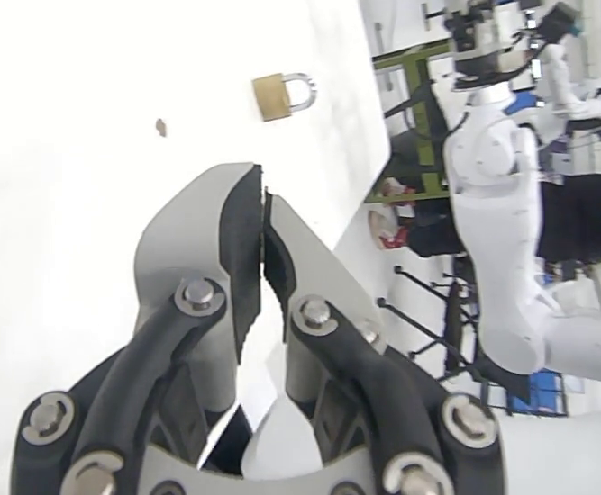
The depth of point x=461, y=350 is 279.2 cm.
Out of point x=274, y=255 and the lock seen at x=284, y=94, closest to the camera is point x=274, y=255.
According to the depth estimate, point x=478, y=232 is 62.6 cm from the camera.
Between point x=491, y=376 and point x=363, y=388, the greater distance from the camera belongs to point x=491, y=376.
